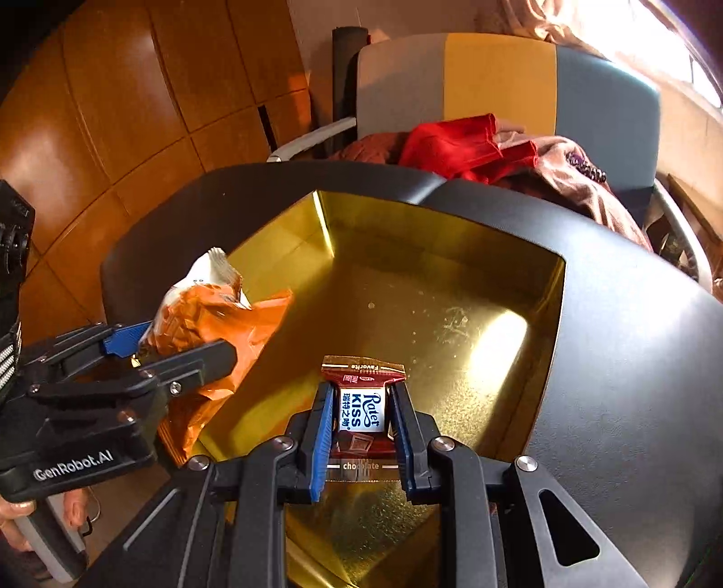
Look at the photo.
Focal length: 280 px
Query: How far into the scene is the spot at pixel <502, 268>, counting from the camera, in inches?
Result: 9.0 in
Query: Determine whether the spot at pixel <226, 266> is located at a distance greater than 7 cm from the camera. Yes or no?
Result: yes
